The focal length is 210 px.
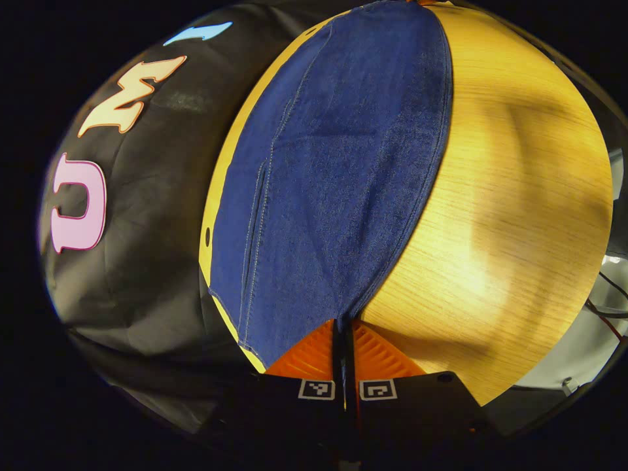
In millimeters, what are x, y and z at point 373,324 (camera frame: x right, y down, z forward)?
(38, 68, 124)

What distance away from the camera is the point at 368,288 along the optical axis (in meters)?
0.127

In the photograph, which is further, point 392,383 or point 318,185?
point 318,185

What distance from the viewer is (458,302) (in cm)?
8.2

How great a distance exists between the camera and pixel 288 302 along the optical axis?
0.196 m

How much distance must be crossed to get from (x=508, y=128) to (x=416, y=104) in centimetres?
6.2

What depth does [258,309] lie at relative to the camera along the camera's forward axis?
0.823 ft

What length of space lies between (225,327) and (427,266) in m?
0.877

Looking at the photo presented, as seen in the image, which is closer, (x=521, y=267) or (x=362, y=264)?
(x=521, y=267)

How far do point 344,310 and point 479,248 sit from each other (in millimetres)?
101

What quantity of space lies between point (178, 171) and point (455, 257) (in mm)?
696

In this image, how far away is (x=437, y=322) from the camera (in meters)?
0.090

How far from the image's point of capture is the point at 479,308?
0.073 m

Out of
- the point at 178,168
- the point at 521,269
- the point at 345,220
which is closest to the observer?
the point at 521,269

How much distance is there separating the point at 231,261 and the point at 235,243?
1.65 inches

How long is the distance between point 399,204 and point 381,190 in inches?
0.65

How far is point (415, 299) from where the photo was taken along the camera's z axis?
10.2 cm

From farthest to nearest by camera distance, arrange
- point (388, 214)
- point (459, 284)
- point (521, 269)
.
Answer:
point (388, 214) → point (459, 284) → point (521, 269)

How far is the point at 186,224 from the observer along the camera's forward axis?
608 millimetres

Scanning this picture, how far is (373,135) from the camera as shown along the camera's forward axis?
0.127 metres

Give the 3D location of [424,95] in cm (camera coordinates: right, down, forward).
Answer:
(6.5, -10.6, 9.3)

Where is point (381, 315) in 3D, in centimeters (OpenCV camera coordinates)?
(4.2, 5.8, 11.9)

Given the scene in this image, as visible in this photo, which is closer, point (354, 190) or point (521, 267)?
point (521, 267)
